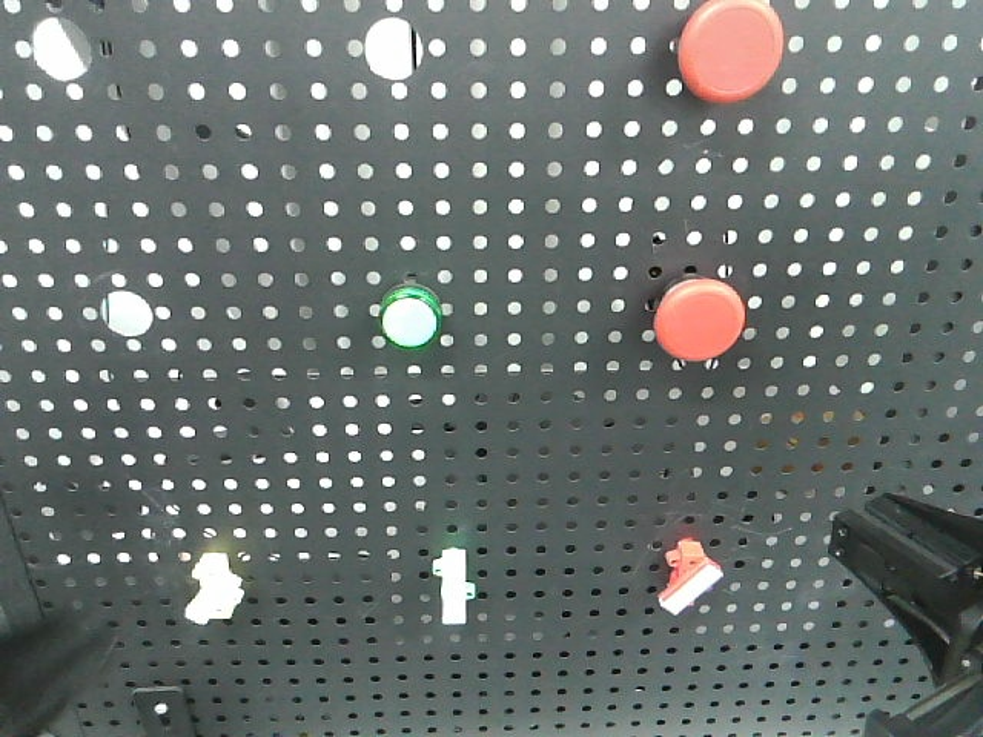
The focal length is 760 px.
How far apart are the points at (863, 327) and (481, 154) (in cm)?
20.0
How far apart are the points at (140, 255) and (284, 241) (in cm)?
6.5
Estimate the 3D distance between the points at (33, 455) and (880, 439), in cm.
42.9
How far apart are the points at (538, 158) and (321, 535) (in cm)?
22.2
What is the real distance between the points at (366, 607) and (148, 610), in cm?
12.3
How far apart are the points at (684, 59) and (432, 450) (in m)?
0.210
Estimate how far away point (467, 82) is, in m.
0.302
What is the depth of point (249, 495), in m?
0.387
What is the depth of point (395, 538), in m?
0.402
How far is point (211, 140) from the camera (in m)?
0.309
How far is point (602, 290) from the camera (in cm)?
34.3
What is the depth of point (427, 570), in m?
0.411
